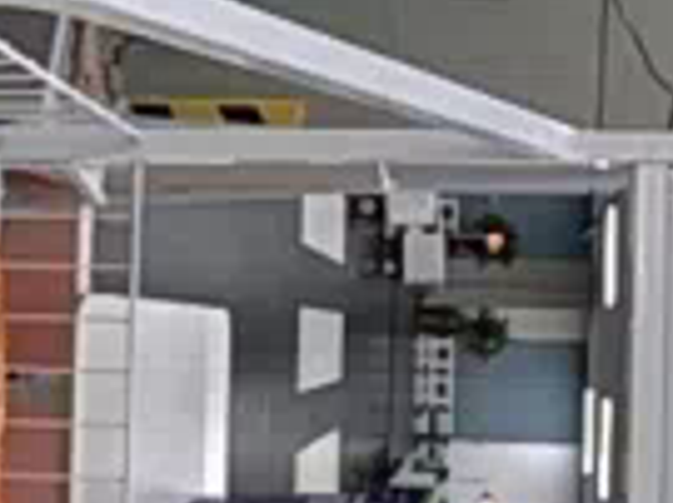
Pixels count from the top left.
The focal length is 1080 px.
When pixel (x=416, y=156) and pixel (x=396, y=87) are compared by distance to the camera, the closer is pixel (x=396, y=87).
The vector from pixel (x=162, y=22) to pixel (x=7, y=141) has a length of 264mm.
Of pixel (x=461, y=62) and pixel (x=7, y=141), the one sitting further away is pixel (x=461, y=62).
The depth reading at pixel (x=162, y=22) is 328mm.
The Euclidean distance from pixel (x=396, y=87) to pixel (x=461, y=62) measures 1793mm.
